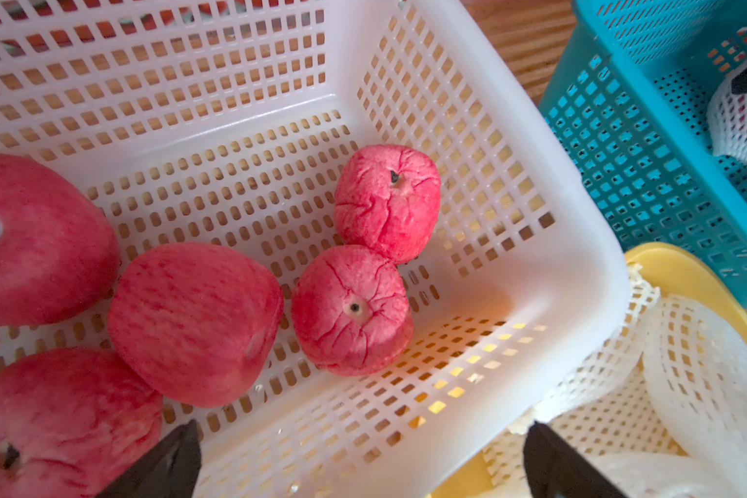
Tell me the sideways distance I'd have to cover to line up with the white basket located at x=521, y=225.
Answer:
Right: 9.2cm
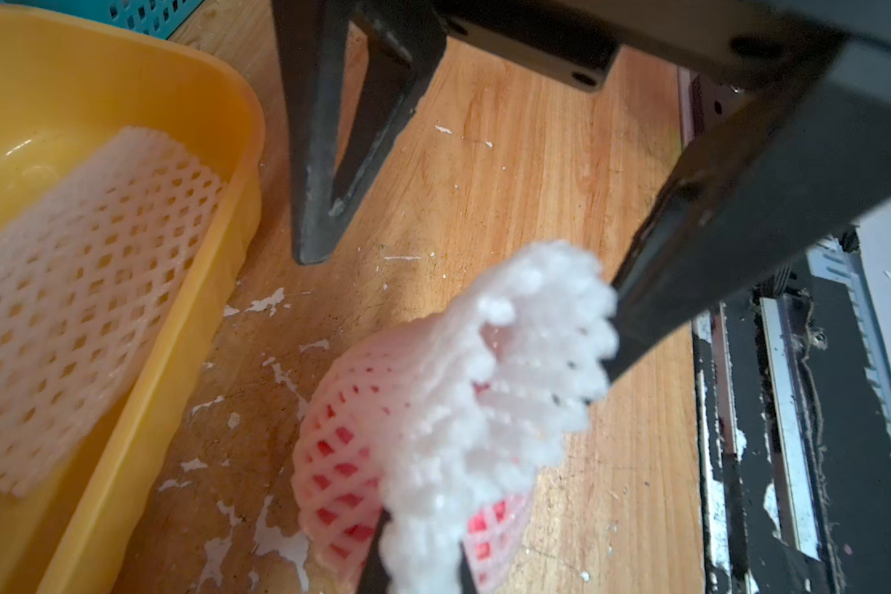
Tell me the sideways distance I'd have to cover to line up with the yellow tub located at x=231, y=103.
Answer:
Left: 9.2cm
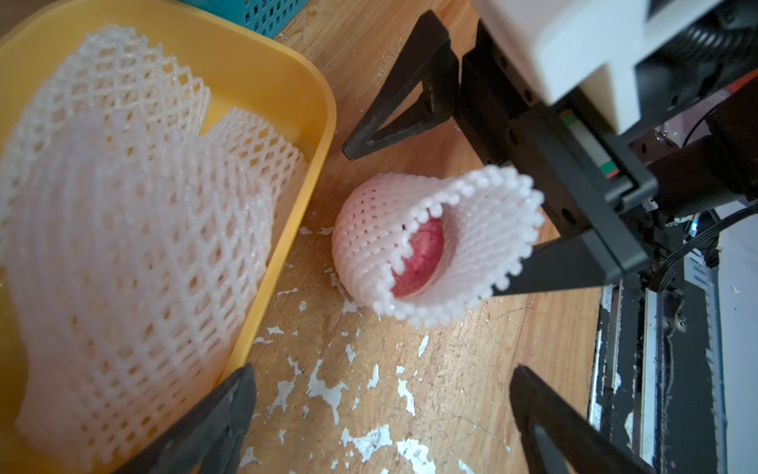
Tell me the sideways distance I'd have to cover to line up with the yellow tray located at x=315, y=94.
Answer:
Left: 4.4cm
